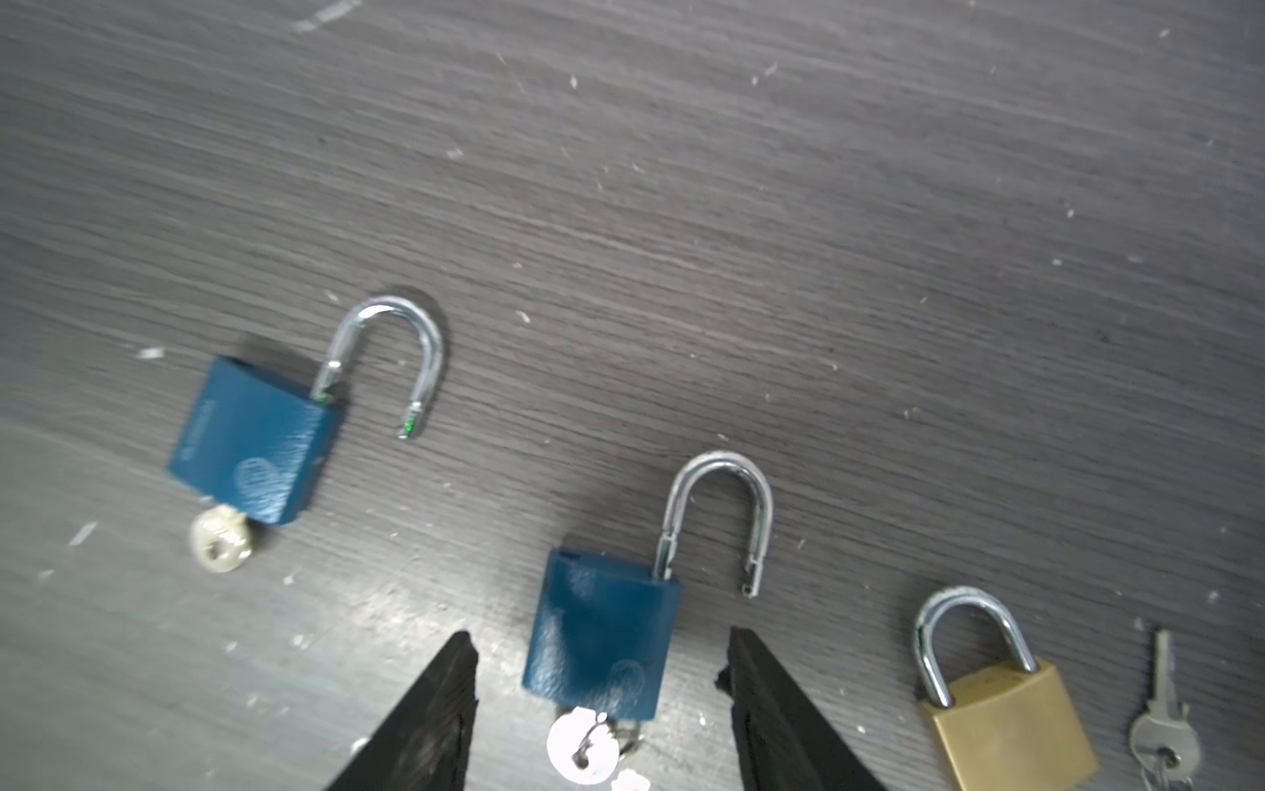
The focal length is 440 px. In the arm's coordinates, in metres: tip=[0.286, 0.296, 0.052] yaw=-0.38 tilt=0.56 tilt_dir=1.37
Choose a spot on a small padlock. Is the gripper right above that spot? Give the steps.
Small padlock: pixel (608, 600)
Going straight down, the gripper lands at: (609, 611)
Error right in the image ≈ 0.000 m
Error up in the image ≈ 0.002 m
Image right, in the arm's axes = (cos(yaw), sin(yaw)) = (cos(-0.38), sin(-0.38)) = (0.929, -0.371)
Image up, in the arm's axes = (-sin(yaw), cos(yaw)) = (0.371, 0.929)
Move = error right × image right + error up × image up = 0.000 × (0.929, -0.371) + 0.002 × (0.371, 0.929) = (0.001, 0.002) m
Goal = tip + move = (0.286, 0.296) + (0.001, 0.002) = (0.287, 0.298) m
Length of the move = √(0.001² + 0.002²) = 0.002 m
Lined up (within 0.02 m)? 0.002 < 0.02, so yes
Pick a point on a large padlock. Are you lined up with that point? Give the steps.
Large padlock: pixel (257, 438)
Going straight down, the gripper lands at: (609, 611)
Error right in the image ≈ -0.099 m
Error up in the image ≈ 0.043 m
Image right, in the arm's axes = (cos(yaw), sin(yaw)) = (cos(-0.38), sin(-0.38)) = (0.929, -0.371)
Image up, in the arm's axes = (-sin(yaw), cos(yaw)) = (0.371, 0.929)
Move = error right × image right + error up × image up = -0.099 × (0.929, -0.371) + 0.043 × (0.371, 0.929) = (-0.076, 0.077) m
Goal = tip + move = (0.286, 0.296) + (-0.076, 0.077) = (0.210, 0.373) m
Length of the move = √((-0.076)² + 0.077²) = 0.108 m
Lined up (within 0.02 m)? 0.108 ≥ 0.02, so no
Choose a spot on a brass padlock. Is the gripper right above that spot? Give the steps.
Brass padlock: pixel (1003, 718)
Going straight down, the gripper lands at: (609, 611)
Error right in the image ≈ 0.103 m
Error up in the image ≈ -0.026 m
Image right, in the arm's axes = (cos(yaw), sin(yaw)) = (cos(-0.38), sin(-0.38)) = (0.929, -0.371)
Image up, in the arm's axes = (-sin(yaw), cos(yaw)) = (0.371, 0.929)
Move = error right × image right + error up × image up = 0.103 × (0.929, -0.371) + (-0.026) × (0.371, 0.929) = (0.086, -0.062) m
Goal = tip + move = (0.286, 0.296) + (0.086, -0.062) = (0.372, 0.234) m
Length of the move = √(0.086² + (-0.062)²) = 0.106 m
Lined up (within 0.02 m)? 0.106 ≥ 0.02, so no
